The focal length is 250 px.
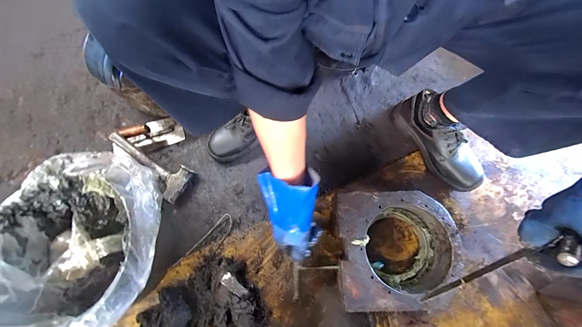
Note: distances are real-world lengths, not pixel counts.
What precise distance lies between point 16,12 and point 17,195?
55.1 centimetres

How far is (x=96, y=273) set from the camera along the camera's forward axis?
511 mm

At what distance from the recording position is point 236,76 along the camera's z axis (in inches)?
12.17

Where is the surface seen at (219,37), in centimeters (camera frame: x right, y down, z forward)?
(-7.9, -13.9, 27.7)

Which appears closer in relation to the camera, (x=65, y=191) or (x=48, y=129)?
(x=65, y=191)

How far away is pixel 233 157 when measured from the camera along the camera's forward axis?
66.8cm

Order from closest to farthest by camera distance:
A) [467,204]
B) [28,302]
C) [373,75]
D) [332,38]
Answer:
[332,38], [28,302], [467,204], [373,75]

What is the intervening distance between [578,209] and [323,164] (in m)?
0.483

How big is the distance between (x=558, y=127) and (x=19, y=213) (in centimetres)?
96.5

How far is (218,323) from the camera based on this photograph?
0.532m

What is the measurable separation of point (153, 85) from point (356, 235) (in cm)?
44.1

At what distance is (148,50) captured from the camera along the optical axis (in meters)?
0.235

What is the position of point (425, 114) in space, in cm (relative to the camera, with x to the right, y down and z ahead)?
(31.4, -11.4, 58.6)

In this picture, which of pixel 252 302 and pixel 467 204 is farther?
pixel 467 204

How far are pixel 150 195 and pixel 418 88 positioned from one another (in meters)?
0.739

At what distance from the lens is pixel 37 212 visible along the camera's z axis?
0.505 meters

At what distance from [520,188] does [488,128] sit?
0.920 ft

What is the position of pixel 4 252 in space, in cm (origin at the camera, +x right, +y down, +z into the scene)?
(-54.4, 16.8, 47.7)

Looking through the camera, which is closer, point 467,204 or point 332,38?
point 332,38

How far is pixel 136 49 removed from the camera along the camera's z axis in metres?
0.231

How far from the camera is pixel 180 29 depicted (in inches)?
9.41

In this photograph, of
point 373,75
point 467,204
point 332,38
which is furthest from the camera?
point 373,75

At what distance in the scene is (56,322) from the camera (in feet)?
1.481
